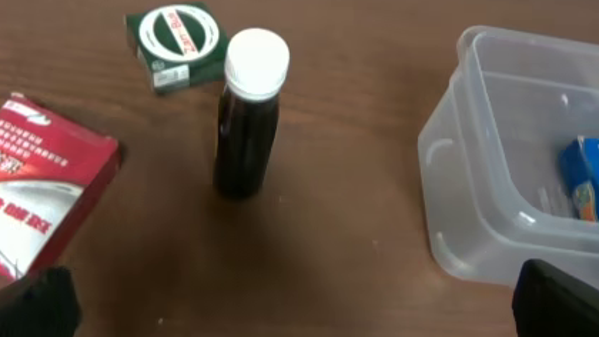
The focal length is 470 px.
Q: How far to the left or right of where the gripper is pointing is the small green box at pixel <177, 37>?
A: left 0.076 metres
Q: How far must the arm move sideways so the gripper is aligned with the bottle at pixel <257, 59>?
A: left 0.012 metres
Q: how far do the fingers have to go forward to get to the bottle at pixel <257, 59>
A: around 0.135 metres
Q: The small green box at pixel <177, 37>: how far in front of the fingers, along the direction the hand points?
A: around 0.253 metres
